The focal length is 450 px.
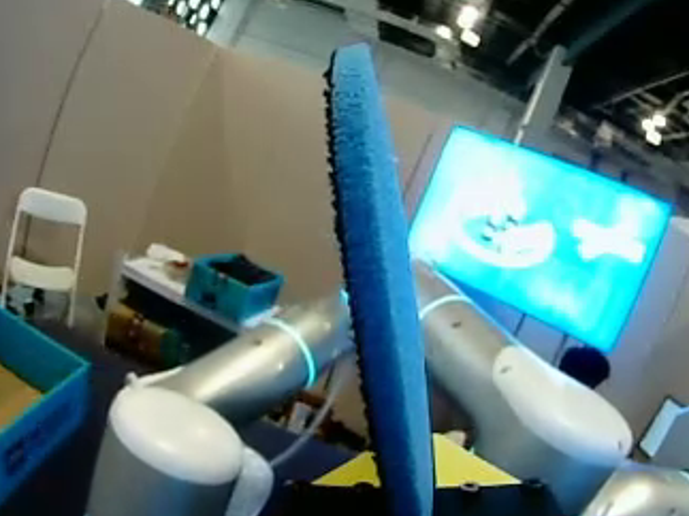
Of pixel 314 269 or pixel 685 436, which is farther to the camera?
pixel 314 269

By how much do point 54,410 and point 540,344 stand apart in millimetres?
1883

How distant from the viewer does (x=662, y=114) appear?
584.8 centimetres

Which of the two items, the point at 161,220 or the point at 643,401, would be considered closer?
the point at 643,401

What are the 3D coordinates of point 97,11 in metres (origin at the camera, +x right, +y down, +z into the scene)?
(-1.415, -1.316, 1.932)

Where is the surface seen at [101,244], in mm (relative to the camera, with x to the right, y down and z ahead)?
(-1551, -90, 2565)

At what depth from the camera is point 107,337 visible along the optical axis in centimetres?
186.6

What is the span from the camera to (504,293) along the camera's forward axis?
1.81 metres

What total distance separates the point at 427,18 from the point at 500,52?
140.5cm

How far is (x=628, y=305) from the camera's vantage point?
59.03 inches

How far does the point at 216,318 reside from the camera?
1807 mm

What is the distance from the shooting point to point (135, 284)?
6.383ft

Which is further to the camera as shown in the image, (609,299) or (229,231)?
(229,231)

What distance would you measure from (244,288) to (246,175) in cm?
101.9

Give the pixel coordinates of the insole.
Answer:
(380,361)

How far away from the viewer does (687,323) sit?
6.569 ft

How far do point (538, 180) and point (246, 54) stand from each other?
1.87 meters

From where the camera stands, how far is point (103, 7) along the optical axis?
1950mm
